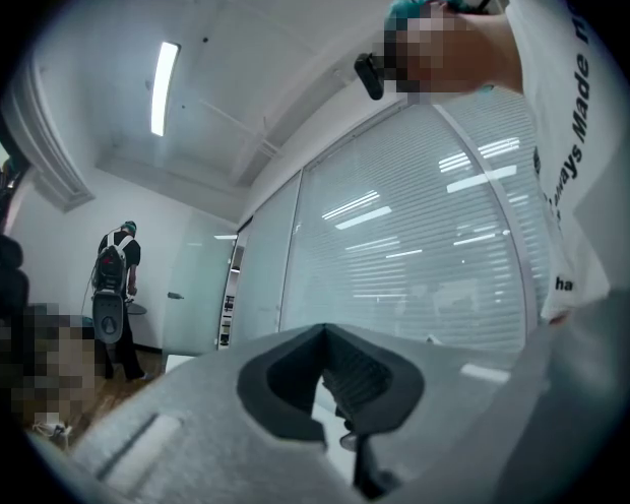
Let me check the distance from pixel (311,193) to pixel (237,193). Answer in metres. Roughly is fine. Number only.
2.17

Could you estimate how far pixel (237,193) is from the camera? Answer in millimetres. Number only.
2665

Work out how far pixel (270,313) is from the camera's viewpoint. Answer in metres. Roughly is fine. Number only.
1.26

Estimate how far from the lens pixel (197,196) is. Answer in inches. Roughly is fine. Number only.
86

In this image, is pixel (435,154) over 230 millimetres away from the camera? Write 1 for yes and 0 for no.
1

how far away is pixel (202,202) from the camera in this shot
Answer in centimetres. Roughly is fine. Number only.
224

